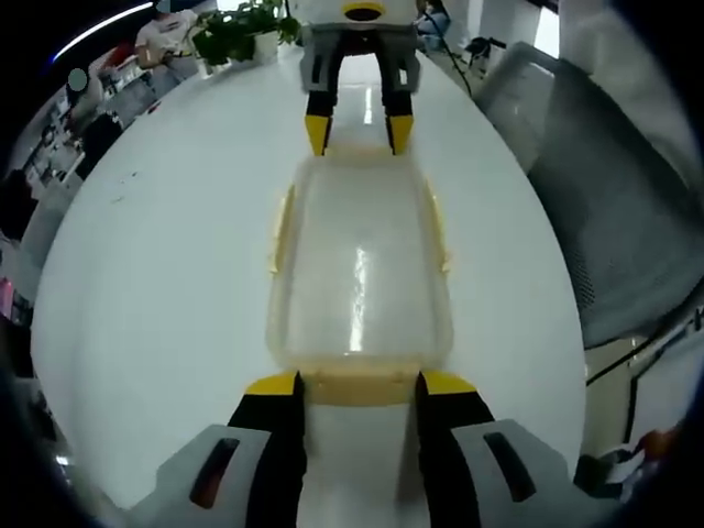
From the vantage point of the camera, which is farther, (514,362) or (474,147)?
(474,147)

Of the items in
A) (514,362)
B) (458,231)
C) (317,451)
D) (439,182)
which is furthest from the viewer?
(439,182)

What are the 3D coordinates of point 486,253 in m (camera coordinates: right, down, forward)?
(0.099, -0.009, 0.160)

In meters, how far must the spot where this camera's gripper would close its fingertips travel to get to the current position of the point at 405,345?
0.032

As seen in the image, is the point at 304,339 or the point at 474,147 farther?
the point at 474,147

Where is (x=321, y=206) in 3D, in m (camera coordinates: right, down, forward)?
(-0.029, -0.046, 0.180)

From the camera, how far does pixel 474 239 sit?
0.546 feet

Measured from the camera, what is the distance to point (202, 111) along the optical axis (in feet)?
1.068

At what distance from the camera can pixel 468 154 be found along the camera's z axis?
0.219 metres

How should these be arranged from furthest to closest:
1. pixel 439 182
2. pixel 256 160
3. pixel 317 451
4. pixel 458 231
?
pixel 256 160
pixel 439 182
pixel 458 231
pixel 317 451

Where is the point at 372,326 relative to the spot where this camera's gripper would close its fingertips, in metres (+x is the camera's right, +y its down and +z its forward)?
(0.011, -0.013, 0.013)

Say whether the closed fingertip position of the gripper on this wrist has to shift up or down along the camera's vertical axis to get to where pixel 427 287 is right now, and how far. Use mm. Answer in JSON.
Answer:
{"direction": "up", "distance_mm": 35}

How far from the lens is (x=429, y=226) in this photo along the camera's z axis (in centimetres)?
17.1

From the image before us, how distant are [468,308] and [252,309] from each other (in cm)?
14.3

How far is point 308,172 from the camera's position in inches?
7.87

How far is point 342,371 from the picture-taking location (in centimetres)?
11.3

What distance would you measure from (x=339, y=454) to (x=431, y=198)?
0.196m

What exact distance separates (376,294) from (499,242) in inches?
4.40

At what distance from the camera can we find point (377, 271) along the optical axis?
154 millimetres

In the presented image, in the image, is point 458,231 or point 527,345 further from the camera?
point 458,231

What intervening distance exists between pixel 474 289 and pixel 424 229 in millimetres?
58

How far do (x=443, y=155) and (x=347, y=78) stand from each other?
292 mm

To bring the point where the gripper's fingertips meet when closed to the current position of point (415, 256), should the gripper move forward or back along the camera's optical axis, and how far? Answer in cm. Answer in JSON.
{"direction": "forward", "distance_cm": 3.5}

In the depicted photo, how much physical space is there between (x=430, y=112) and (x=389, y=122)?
5.93 inches

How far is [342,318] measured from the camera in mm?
140

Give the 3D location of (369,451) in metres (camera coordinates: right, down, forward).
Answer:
(0.006, 0.107, 0.102)

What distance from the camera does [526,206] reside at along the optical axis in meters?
0.186
